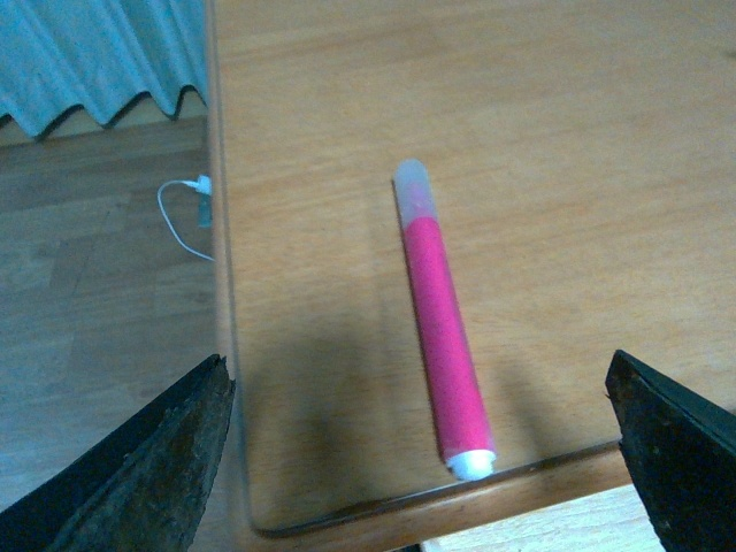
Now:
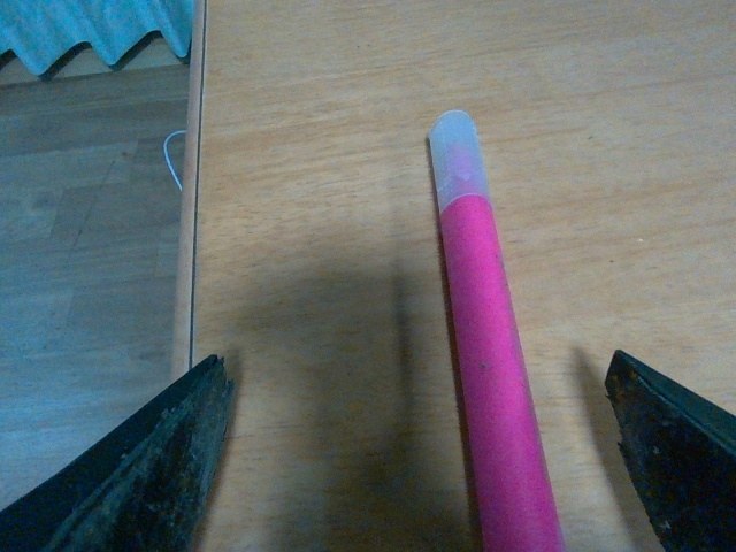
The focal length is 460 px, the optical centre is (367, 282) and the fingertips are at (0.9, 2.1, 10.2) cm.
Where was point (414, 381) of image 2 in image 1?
[390, 343]
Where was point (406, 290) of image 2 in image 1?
[382, 284]
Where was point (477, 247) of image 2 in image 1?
[430, 251]
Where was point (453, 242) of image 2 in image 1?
[413, 249]
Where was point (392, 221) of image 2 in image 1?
[370, 238]
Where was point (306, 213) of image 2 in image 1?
[308, 236]
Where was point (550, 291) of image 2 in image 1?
[482, 279]
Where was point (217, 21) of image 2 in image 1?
[229, 98]
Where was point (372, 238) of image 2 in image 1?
[356, 251]
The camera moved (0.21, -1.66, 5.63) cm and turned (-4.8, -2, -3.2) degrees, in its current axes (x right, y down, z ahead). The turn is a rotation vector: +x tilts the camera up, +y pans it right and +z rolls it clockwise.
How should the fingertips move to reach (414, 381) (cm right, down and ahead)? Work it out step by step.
Match in image 1: (390, 343)
Lens distortion: small
With the camera's turn undone = (390, 343) rotated by (4.8, 2, 3.2) degrees = (404, 306)
Parallax in y = 306 - 381 = -75 px
Pixels from centre = 306 - 282 = 24 px
Depth = (focal length * move down - pixels from centre * move ahead) / parallax = (460 * (-1.66) - 24 * 5.63) / (-75) = (-763.6 - 135.12) / (-75) = -898.72 / (-75) = 12.0 cm
Right of the camera = (x - centre x) * depth / focal length = (414 - 367) * 12.0 / 460 = 1.2 cm
Down from the camera = (y - centre y) * depth / focal length = (381 - 282) * 12.0 / 460 = 2.6 cm
From the fingertips = (right, down, depth) - fingertips = (1.2, 2.6, 12.0) - (0.9, 2.1, 10.2) = (0.3, 0.5, 1.8) cm
Would the fingertips close on that exact spot? maybe
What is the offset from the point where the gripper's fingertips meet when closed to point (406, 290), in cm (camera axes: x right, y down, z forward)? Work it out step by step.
Match in image 1: (382, 284)
Lens distortion: small
With the camera's turn undone = (382, 284) rotated by (4.8, 2, 3.2) degrees = (399, 247)
Parallax in y = 247 - 290 = -43 px
Pixels from centre = 247 - 282 = -35 px
Depth = (focal length * move down - pixels from centre * move ahead) / parallax = (460 * (-1.66) - (-35) * 5.63) / (-43) = (-763.6 - (-197.05)) / (-43) = -566.55 / (-43) = 13.2 cm
Right of the camera = (x - centre x) * depth / focal length = (406 - 367) * 13.2 / 460 = 1.1 cm
Down from the camera = (y - centre y) * depth / focal length = (290 - 282) * 13.2 / 460 = 0.2 cm
From the fingertips = (right, down, depth) - fingertips = (1.1, 0.2, 13.2) - (0.9, 2.1, 10.2) = (0.2, -1.9, 3.0) cm
Would the fingertips close on that exact spot? no
